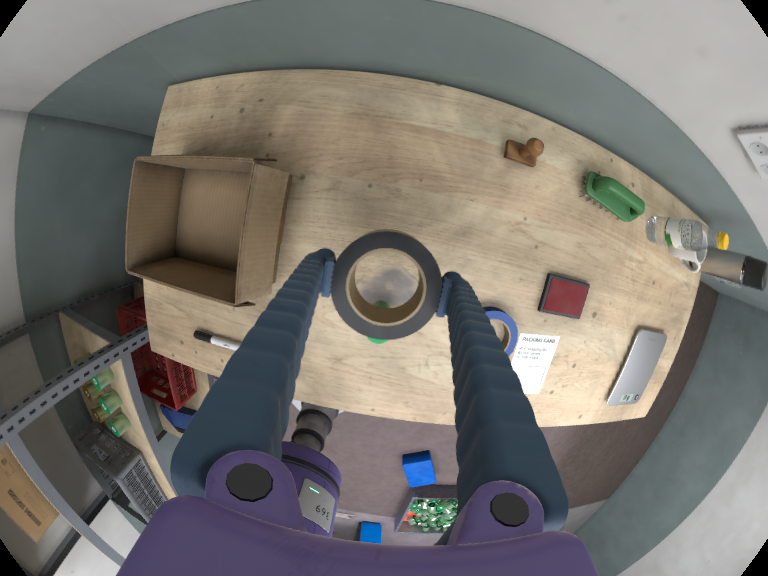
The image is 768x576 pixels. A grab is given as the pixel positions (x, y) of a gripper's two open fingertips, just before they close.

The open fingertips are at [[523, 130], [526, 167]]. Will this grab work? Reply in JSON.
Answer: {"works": true}

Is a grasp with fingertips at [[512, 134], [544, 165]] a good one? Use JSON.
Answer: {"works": true}

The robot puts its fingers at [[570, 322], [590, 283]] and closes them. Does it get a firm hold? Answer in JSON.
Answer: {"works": false, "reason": "slips"}

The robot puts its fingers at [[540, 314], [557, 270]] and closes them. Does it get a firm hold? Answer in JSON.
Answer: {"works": true}

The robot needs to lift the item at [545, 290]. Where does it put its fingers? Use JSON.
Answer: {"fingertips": [[556, 318], [569, 274]]}

